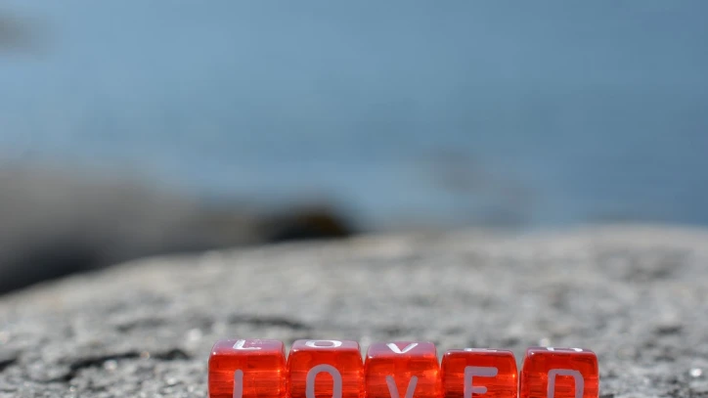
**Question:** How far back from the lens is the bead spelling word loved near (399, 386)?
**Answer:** 8.8 cm

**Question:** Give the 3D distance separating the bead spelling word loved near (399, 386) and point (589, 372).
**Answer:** 1.5 cm

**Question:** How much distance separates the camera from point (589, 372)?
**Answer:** 8.9 cm

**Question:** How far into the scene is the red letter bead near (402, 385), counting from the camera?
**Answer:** 8.8 cm

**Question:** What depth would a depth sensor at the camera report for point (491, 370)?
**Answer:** 8.9 cm

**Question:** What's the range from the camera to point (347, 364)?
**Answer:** 8.9 cm

